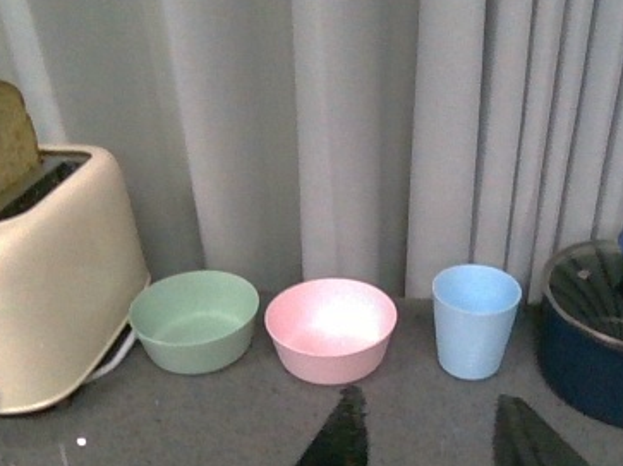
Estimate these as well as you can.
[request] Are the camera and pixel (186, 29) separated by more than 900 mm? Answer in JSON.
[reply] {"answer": false}
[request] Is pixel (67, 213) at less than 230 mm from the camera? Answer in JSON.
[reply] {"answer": false}
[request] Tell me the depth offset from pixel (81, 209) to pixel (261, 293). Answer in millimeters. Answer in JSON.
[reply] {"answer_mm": 138}
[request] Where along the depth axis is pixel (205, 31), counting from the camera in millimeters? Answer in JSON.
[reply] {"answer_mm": 600}
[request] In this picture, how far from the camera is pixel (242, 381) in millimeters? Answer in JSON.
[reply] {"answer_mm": 603}
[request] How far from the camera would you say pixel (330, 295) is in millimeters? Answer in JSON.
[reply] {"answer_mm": 660}
